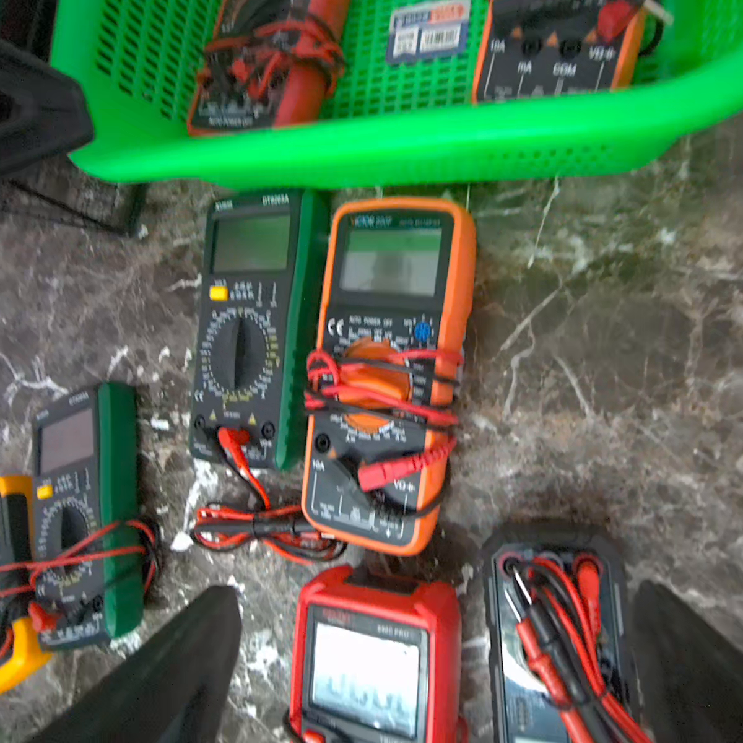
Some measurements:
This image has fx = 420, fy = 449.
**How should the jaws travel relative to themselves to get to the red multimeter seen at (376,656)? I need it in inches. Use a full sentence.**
Getting the fingertips onto the red multimeter seen at (376,656) requires moving 1.1 inches left, 4.4 inches down and 2.3 inches forward.

